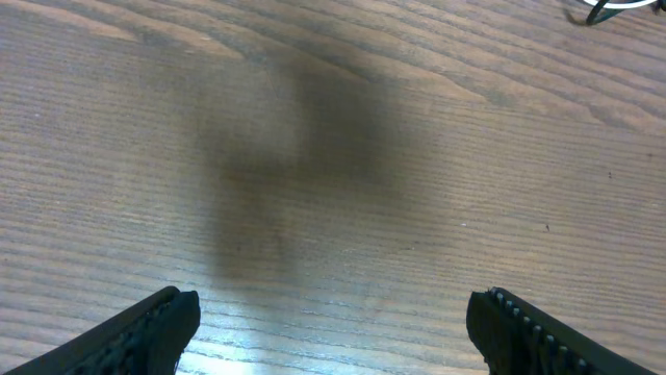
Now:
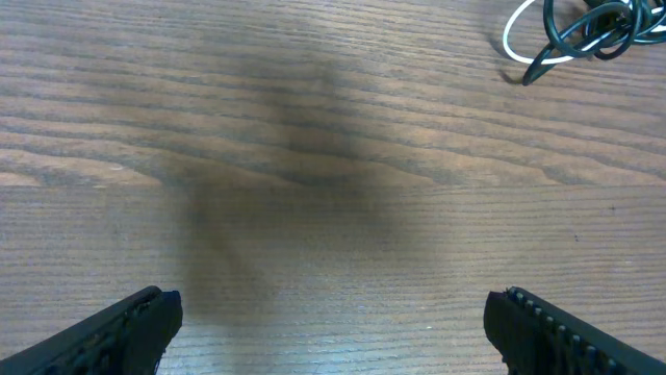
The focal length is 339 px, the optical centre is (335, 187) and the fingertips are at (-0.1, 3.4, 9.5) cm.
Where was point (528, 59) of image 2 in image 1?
[593, 1]
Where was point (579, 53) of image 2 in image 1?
out of view
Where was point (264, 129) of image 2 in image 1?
[338, 27]
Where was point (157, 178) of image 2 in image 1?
[240, 53]
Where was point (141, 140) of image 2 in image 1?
[228, 16]
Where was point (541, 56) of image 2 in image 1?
[606, 1]
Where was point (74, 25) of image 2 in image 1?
out of view
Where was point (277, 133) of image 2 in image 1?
[350, 31]
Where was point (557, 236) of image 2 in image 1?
[592, 170]
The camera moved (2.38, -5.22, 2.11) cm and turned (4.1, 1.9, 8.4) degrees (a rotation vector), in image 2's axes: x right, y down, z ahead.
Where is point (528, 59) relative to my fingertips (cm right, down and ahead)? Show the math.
Same point in image 1: (593, 1)
Lens distortion: small
Corrected for the turn = (593, 1) rotated by (-4.1, -1.9, -8.4) degrees = (540, 3)
Shift in y = 3 - 59 = -56 px
Pixels from centre = 3 - 187 = -184 px
Depth = (focal length * move down - pixels from centre * move ahead) / shift = (339 * (-5.22) - (-184) * 2.11) / (-56) = (-1769.58 - (-388.24)) / (-56) = -1381.34 / (-56) = 24.7 cm
Right of the camera = (x - centre x) * depth / focal length = (528 - 335) * 24.7 / 339 = 14.1 cm
Down from the camera = (y - centre y) * depth / focal length = (59 - 187) * 24.7 / 339 = -9.3 cm
Offset = (right, down, depth) - fingertips = (14.1, -9.3, 24.7) - (-0.1, 3.4, 9.5) = (14.2, -12.7, 15.2) cm
Between the fingers? no
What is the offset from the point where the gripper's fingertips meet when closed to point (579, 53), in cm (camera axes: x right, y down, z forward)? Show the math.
Same point in image 1: out of view, so can't triangulate
Depth ~ 19.5 cm
Right of the camera ~ 14.2 cm
Down from the camera ~ -7.8 cm
Offset = (right, down, depth) - fingertips = (14.2, -7.8, 19.5) - (-0.1, 3.4, 9.5) = (14.3, -11.2, 10.0) cm
Between the fingers? no
